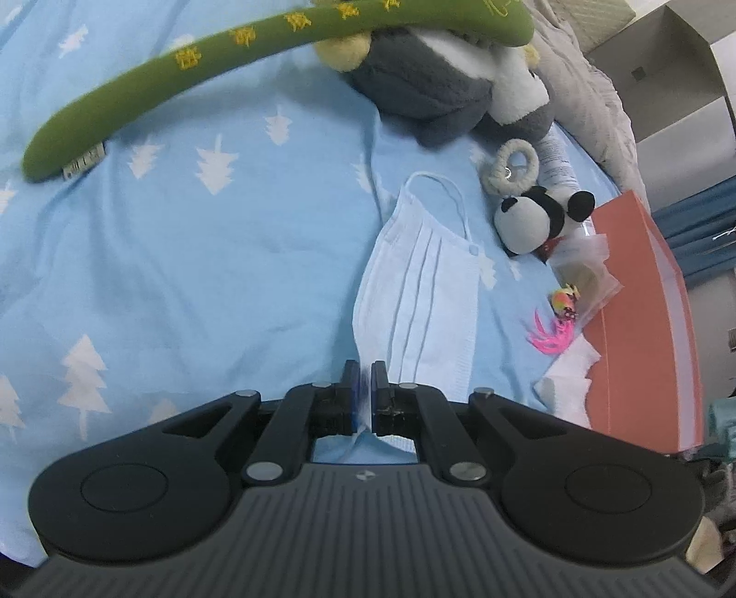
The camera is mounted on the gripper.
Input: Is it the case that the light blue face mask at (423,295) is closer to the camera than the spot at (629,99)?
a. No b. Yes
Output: b
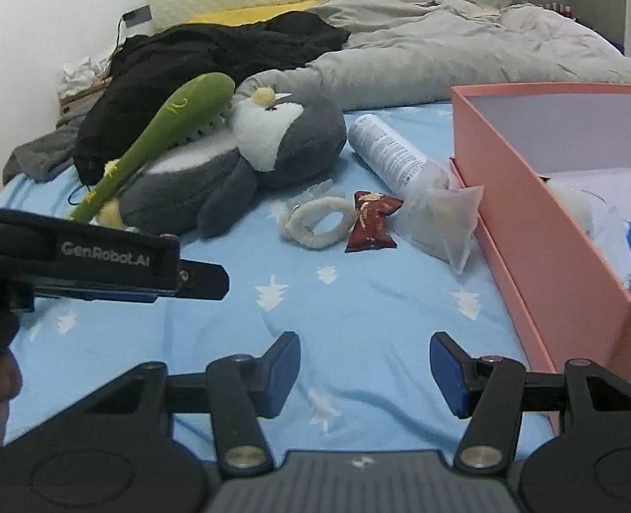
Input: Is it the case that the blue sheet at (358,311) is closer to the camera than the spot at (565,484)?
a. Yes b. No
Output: b
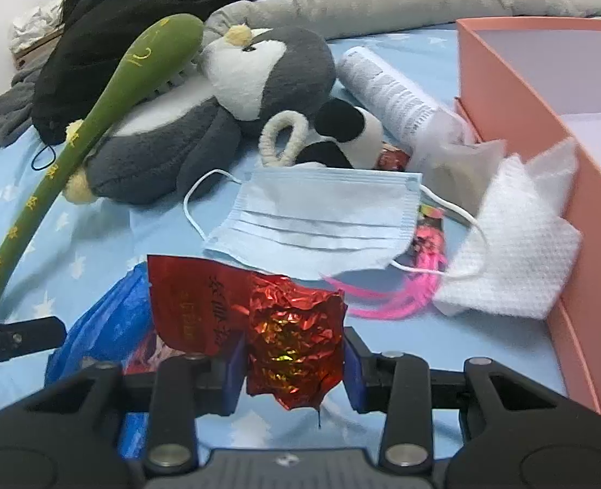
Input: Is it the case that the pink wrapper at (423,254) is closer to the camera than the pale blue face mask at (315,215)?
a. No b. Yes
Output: b
